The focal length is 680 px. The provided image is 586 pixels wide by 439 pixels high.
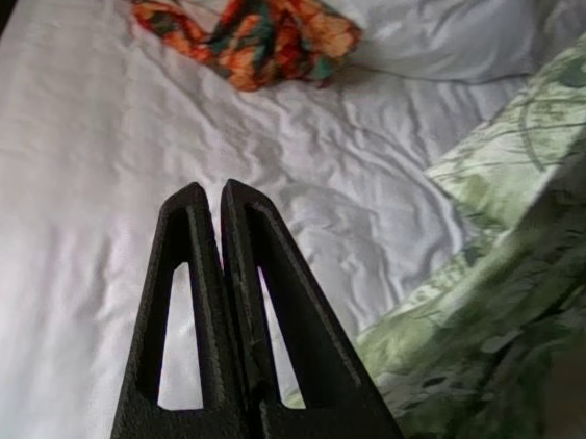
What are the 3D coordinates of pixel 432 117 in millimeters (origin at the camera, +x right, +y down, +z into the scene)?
(231, -177, 1236)

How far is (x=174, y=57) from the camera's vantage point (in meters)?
1.152

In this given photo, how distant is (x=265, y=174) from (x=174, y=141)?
0.478 feet

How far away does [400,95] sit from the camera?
1.262 meters

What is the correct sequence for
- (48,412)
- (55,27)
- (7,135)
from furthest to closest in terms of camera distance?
(55,27) → (7,135) → (48,412)

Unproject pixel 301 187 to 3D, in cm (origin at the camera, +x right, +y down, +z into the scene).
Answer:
(0.6, -4.7, 101.7)

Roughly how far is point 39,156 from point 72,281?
226 mm

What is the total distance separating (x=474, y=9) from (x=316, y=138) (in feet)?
1.291

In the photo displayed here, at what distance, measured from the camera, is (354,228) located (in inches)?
38.80

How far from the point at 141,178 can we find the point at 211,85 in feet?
0.894

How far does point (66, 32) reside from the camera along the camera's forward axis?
3.647ft

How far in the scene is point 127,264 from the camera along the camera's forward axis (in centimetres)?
81.5

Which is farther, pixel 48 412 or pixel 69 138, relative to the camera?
pixel 69 138

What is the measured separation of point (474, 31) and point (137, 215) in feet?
2.398

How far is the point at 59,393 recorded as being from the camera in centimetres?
66.3

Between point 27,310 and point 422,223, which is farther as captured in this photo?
point 422,223

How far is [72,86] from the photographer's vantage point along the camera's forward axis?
1018 mm

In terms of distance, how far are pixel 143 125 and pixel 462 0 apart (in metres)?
0.618

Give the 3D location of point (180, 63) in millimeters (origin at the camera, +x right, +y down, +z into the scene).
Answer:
(-196, -268, 1143)

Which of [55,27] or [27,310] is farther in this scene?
[55,27]

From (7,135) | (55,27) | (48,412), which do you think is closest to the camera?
(48,412)

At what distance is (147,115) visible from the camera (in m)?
1.024

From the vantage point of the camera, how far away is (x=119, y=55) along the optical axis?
111.2 centimetres
